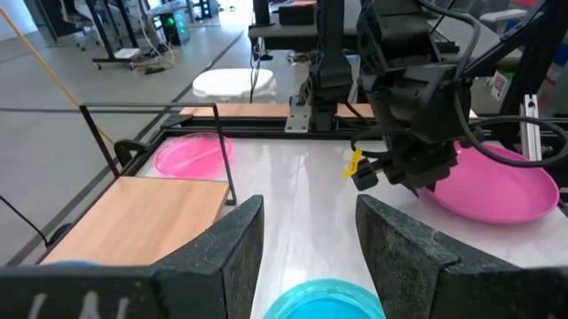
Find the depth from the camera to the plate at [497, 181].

0.479 meters

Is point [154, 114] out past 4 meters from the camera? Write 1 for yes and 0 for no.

0

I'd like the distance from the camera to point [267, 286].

0.363 meters

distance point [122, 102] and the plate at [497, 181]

3.196 meters

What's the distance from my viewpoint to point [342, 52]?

0.530 meters

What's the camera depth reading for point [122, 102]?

2.883 meters

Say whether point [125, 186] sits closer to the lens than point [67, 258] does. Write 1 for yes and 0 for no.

0

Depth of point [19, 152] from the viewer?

2.257 meters

